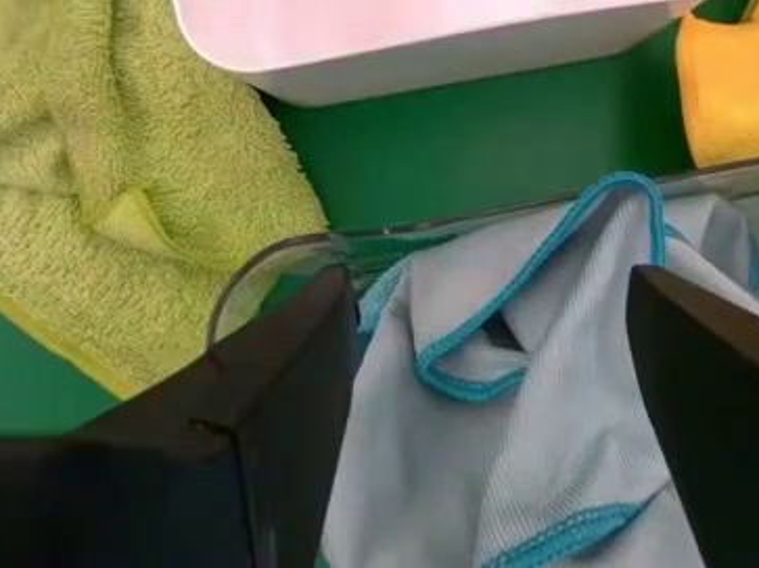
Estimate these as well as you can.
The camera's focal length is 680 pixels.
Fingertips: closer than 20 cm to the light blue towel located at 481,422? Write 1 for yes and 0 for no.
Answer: 1
